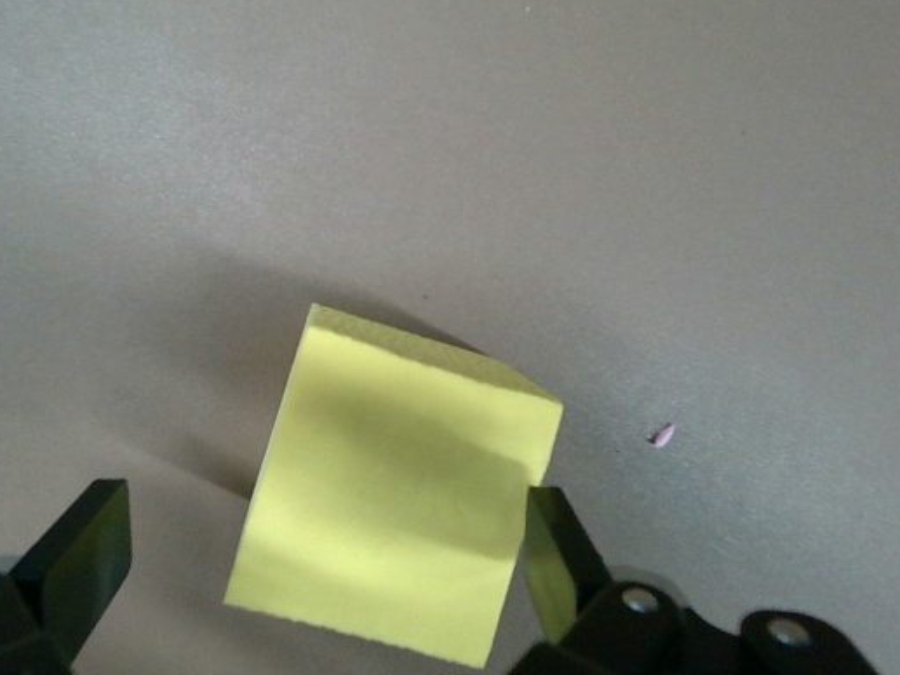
Shift needed to aim at the yellow block at x=397, y=510, excluding any forward motion? Give it in millimeters. Leave out the unit. Positive means right and down.
Answer:
[16, -10]
